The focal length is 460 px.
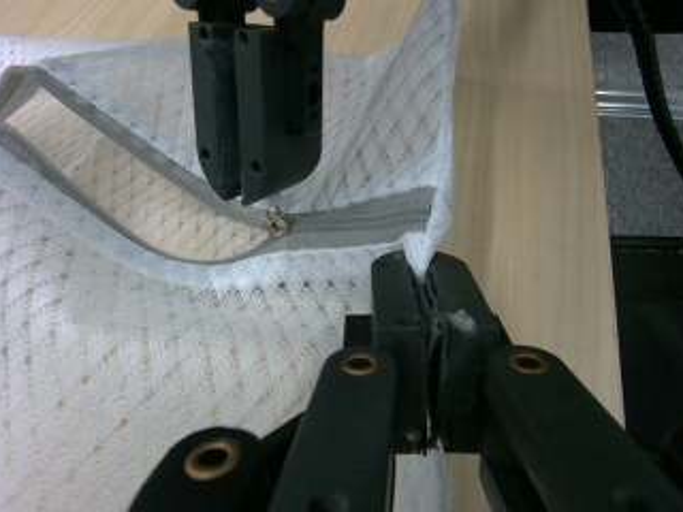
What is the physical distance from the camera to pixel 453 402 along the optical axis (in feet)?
0.240

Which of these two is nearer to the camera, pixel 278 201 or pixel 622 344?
pixel 278 201

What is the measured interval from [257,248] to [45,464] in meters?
0.075

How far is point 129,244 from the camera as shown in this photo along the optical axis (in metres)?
0.148

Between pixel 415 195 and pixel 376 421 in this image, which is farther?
pixel 415 195

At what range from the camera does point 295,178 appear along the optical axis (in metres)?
0.121

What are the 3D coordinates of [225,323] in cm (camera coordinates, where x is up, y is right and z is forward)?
(-1.7, -2.9, 12.0)

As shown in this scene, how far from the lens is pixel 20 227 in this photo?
0.500 feet

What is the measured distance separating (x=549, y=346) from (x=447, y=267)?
0.050 meters

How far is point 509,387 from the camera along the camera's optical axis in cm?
6.1

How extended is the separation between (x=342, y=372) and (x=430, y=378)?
0.018 m

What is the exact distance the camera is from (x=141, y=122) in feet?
0.564

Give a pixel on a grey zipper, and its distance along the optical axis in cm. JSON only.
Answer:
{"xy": [353, 227], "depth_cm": 12.7}

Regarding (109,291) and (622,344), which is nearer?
(109,291)

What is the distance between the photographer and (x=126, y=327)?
13.6 centimetres

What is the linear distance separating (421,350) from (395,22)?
181 millimetres

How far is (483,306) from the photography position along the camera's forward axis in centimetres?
7.4

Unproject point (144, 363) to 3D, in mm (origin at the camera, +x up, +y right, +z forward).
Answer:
(-29, -53, 129)
